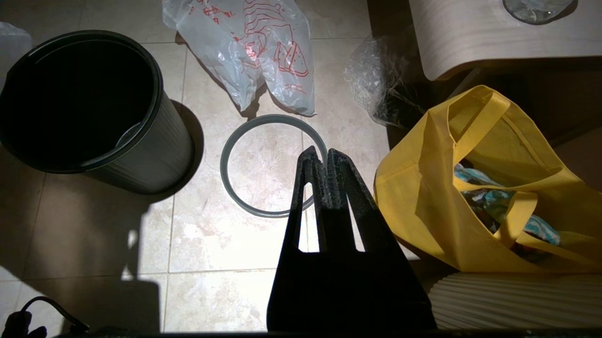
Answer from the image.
> Say the depth of the spot at 256,250.
The camera sees the spot at 256,250 at a depth of 65.9 cm.
> How far from the camera would you say the spot at 382,90 is?
The spot at 382,90 is at a depth of 76.2 cm.
> Quick one: depth of the spot at 393,126?
By my estimate, the spot at 393,126 is 75.0 cm from the camera.
> So how far away from us is the spot at 257,109 in this picture?
From the lens, the spot at 257,109 is about 74.4 cm away.
